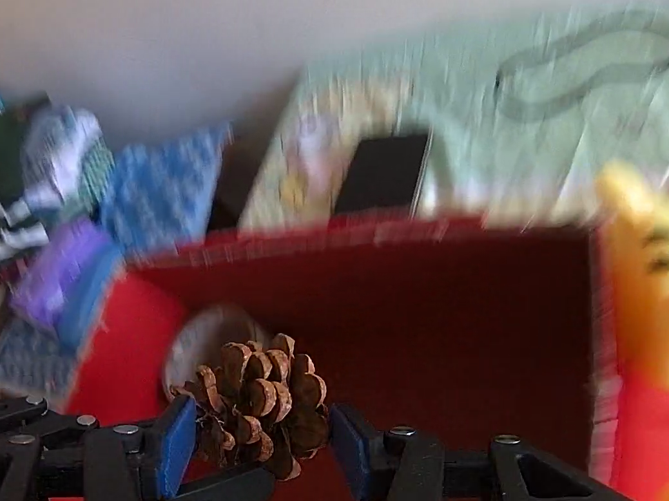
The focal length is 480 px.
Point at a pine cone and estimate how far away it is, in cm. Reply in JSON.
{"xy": [260, 404], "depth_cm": 12.6}
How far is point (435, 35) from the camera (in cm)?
39.9
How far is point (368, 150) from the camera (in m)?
0.354
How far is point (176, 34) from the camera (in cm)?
50.7
